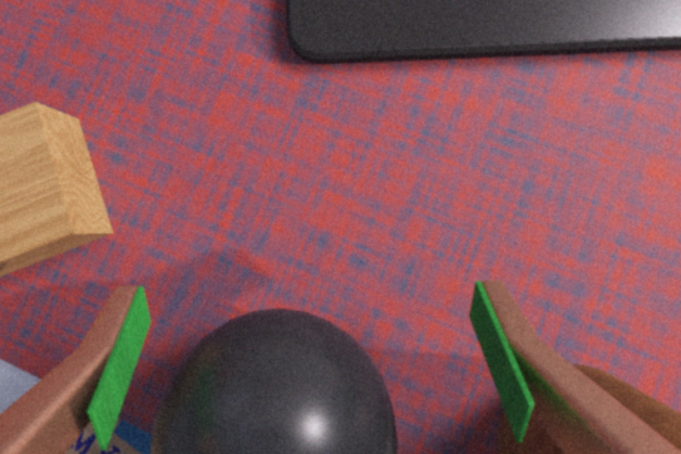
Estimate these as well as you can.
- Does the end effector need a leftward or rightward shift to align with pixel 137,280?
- Left, that's it.
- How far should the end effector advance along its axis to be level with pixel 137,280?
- 3.6 cm ahead.
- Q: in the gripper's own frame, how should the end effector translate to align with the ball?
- The offset is 0.7 cm left and 0.6 cm down.
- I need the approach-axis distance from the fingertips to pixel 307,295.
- 2.9 cm.
